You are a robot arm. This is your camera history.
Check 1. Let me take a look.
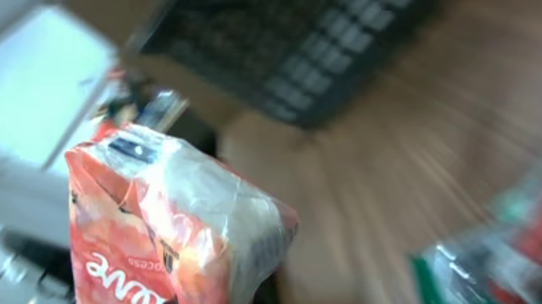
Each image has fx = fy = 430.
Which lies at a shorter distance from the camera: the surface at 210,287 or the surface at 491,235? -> The surface at 210,287
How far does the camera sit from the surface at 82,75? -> 245.6 cm
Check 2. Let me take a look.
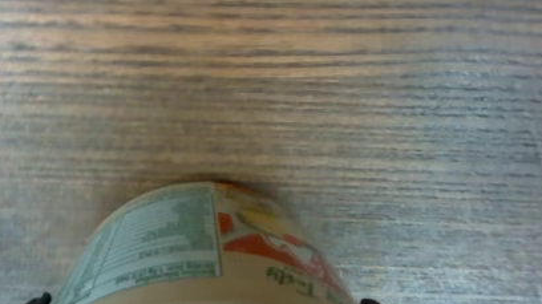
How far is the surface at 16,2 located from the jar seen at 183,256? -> 7.2 cm
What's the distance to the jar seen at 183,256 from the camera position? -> 6.8 cm
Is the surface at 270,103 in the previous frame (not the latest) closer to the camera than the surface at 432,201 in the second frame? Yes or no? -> No
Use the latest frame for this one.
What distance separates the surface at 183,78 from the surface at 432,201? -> 7.5 cm
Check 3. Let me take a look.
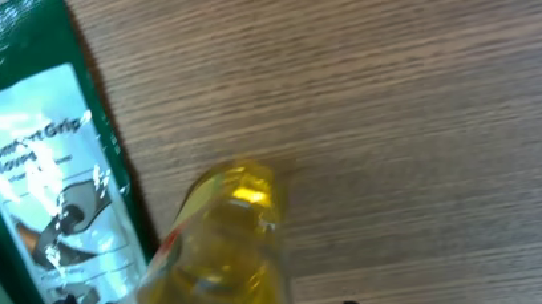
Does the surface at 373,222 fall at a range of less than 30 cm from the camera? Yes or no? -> Yes
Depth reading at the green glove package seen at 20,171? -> 18.1 cm
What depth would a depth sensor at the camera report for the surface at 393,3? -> 18.7 cm
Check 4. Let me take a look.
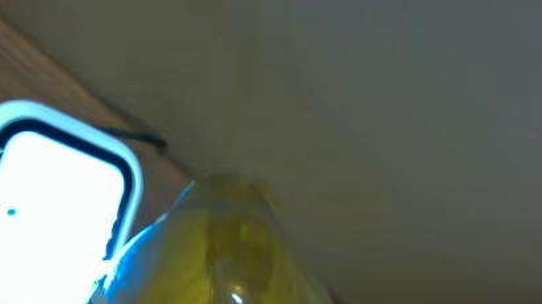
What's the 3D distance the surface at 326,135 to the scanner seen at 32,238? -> 20.8 cm
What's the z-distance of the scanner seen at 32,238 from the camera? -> 16.9 cm
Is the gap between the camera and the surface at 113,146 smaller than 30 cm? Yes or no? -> Yes
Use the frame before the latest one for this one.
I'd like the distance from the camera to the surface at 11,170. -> 18.1 cm
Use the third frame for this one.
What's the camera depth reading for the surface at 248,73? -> 19.0 cm
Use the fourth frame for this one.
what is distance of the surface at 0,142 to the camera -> 15.9 cm
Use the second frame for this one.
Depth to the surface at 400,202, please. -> 12.3 cm
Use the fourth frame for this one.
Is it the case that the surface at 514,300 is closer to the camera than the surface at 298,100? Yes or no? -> No
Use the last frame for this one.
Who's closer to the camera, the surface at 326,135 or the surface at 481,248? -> The surface at 326,135
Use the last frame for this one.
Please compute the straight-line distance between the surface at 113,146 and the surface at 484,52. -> 20.1 cm
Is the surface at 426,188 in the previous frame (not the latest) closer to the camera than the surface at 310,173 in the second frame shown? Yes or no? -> No
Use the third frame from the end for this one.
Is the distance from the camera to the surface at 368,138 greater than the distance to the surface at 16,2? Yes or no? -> Yes
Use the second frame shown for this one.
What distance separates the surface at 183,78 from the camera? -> 10.3 cm
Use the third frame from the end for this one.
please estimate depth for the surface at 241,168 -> 11.2 cm
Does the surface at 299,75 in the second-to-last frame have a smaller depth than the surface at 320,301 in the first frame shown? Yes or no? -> Yes
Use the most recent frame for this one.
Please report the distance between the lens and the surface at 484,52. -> 24.8 cm
